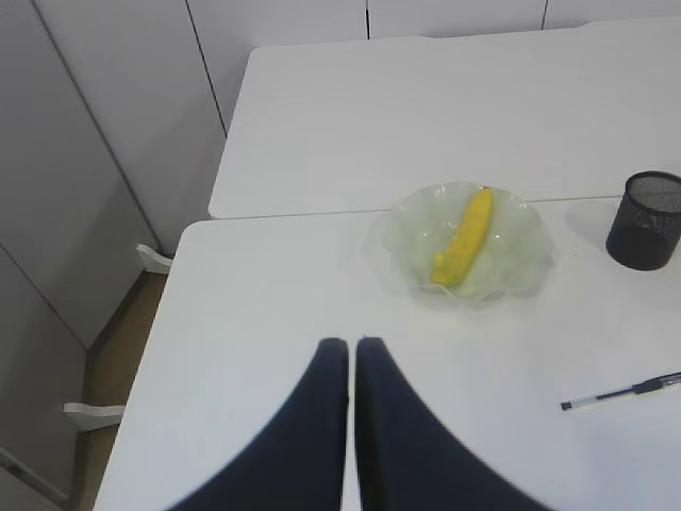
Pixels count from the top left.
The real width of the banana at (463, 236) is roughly 0.041 m.
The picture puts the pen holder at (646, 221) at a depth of 0.645 m.
